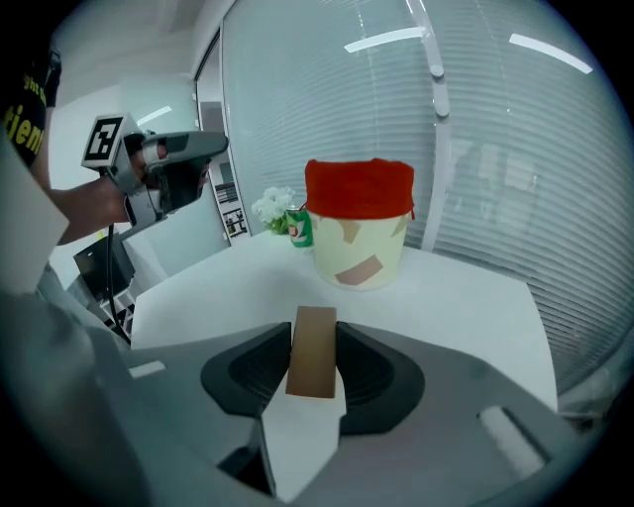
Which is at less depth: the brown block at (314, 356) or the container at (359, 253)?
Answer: the brown block
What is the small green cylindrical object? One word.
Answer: Can
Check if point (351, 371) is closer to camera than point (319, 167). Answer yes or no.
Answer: yes
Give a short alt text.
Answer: Gripper holding a block above a white table
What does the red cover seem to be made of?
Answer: Fabric
